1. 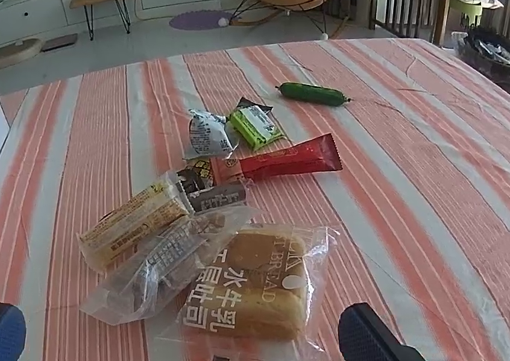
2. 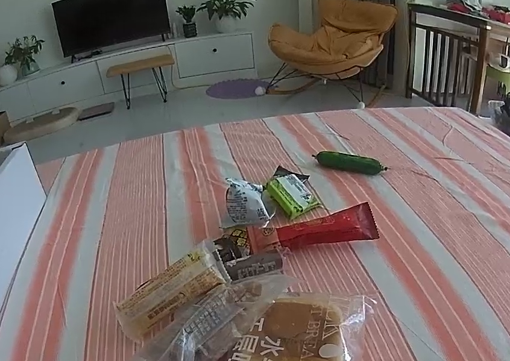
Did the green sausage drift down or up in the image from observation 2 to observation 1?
Up
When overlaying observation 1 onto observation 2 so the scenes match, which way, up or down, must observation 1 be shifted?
Down
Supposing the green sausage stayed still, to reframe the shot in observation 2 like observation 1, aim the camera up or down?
Down
